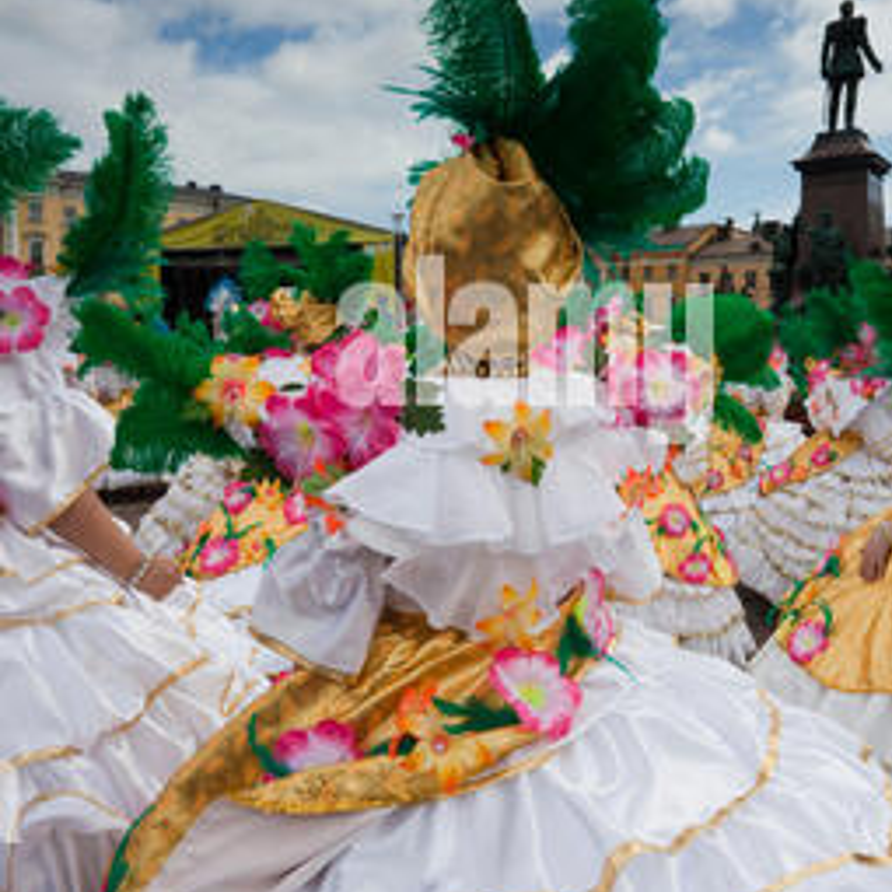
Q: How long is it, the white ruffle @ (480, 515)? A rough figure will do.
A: 485 millimetres
